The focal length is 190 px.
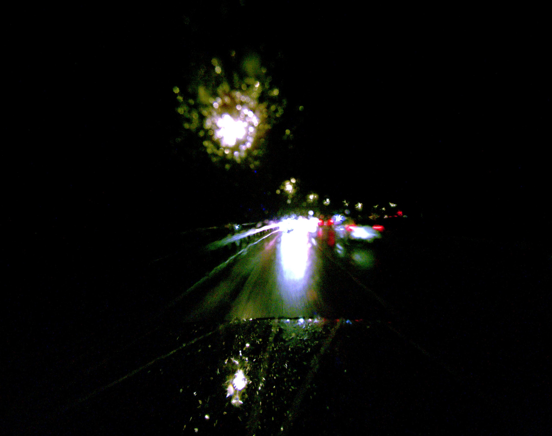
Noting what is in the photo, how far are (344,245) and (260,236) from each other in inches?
327

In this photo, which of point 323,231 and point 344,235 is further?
point 323,231

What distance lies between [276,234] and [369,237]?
11534 mm

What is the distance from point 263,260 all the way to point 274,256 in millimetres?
940

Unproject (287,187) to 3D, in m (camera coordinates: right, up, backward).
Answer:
(2.37, 7.58, -44.24)

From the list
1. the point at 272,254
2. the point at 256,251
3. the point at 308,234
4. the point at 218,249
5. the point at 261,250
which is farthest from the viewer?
the point at 308,234

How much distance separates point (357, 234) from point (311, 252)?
2.30 metres

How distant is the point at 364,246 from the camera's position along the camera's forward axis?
8976 millimetres

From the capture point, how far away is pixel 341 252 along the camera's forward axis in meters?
9.24

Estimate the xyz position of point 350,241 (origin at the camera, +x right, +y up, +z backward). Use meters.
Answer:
(3.71, -1.07, -9.85)

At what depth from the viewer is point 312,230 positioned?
22696 millimetres

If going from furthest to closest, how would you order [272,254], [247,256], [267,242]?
1. [267,242]
2. [272,254]
3. [247,256]

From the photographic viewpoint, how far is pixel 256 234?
17.7m

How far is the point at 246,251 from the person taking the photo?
9909 millimetres

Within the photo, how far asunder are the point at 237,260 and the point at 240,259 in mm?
223

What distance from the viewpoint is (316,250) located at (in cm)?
985

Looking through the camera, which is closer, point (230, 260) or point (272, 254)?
point (230, 260)

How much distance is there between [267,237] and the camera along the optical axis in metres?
17.0

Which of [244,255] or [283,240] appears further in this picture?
[283,240]

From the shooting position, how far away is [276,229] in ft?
86.7

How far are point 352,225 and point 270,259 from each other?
4728 mm

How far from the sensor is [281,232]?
22447 mm

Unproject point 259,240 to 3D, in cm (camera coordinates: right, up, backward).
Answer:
(-136, -154, -1453)
